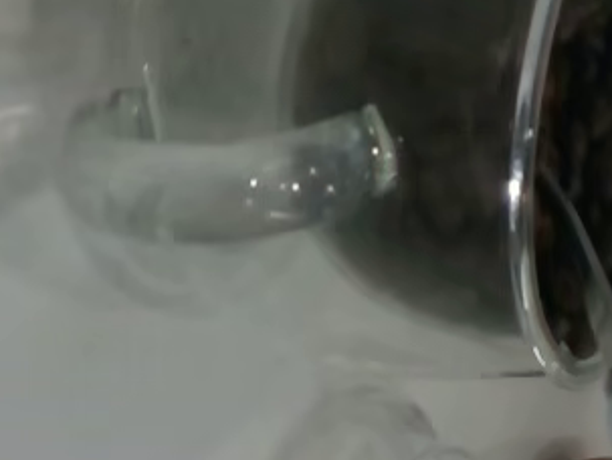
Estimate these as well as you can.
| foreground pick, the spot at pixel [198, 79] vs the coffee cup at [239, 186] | the coffee cup at [239, 186] |
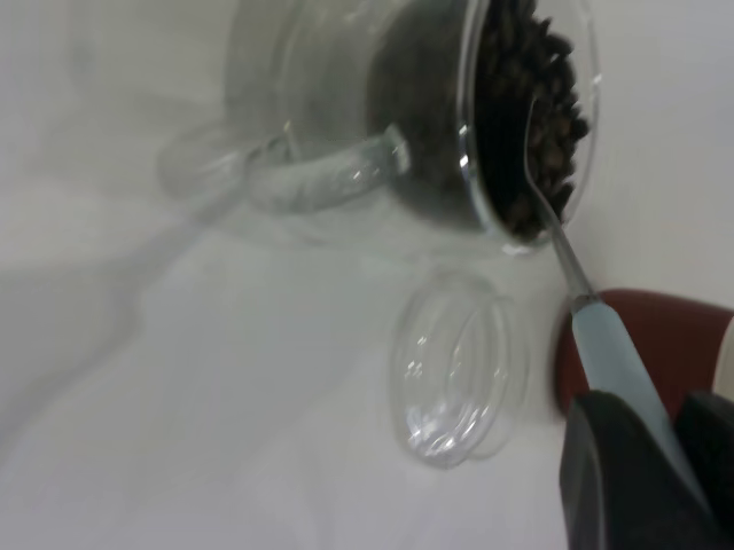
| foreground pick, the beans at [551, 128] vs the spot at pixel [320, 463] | the beans at [551, 128] |
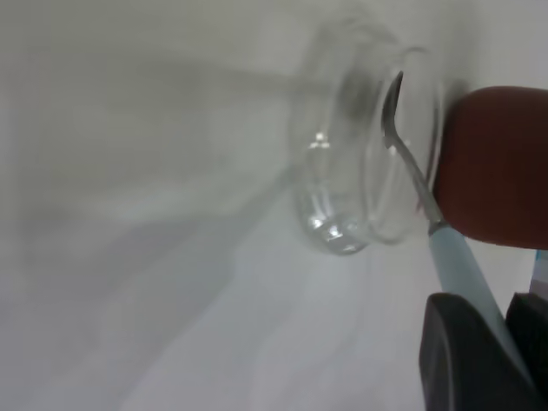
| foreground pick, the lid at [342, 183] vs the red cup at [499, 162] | the lid |
